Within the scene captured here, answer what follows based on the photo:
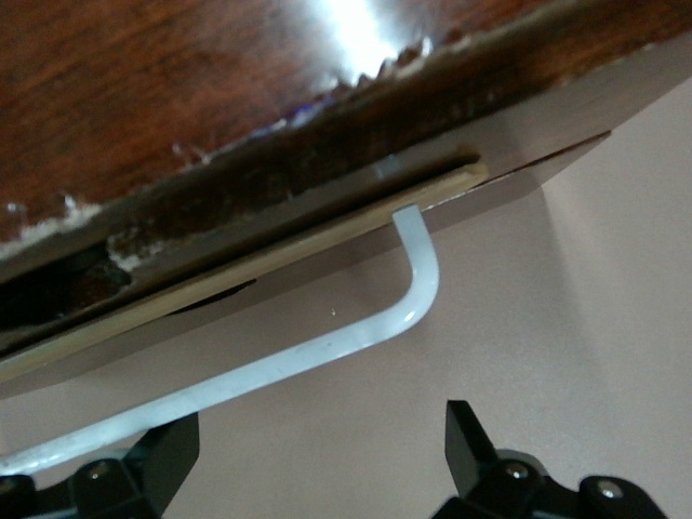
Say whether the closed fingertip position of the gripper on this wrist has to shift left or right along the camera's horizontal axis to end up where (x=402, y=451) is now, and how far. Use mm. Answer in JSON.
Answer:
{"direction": "right", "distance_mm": 43}

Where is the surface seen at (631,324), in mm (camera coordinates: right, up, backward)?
(167, -36, -246)

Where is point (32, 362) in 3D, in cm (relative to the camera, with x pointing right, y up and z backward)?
(-9.6, -3.0, -12.6)

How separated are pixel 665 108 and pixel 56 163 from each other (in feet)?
1.02

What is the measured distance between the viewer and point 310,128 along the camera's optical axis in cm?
6.0

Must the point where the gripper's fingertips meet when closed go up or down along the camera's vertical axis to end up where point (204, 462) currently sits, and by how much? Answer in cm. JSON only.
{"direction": "down", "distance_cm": 6.7}

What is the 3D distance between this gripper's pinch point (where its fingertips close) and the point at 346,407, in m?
0.10

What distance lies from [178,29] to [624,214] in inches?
10.59

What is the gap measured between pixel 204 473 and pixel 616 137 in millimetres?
334

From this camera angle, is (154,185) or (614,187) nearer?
(154,185)

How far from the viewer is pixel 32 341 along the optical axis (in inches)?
4.34

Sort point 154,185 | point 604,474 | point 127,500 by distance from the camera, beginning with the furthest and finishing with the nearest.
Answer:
point 604,474, point 127,500, point 154,185

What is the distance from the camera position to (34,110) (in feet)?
0.20

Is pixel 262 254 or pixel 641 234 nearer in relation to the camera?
pixel 262 254

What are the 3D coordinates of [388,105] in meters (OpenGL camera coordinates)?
(0.006, 0.023, -0.061)

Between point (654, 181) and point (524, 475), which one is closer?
point (524, 475)

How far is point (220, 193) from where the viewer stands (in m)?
0.07

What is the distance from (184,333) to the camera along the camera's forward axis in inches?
11.00

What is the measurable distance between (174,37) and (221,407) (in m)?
0.25

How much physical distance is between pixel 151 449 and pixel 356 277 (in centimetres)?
16.6

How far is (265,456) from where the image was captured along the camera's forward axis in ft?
0.87

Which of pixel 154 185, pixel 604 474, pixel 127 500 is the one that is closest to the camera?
pixel 154 185

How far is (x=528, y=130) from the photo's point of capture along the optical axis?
0.302 feet

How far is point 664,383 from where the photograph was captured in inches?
9.50

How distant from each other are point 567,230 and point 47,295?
25.9cm

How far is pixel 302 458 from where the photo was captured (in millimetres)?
264

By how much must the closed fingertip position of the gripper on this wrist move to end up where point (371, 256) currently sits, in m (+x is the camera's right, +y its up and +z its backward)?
(0.024, 0.067, -0.096)
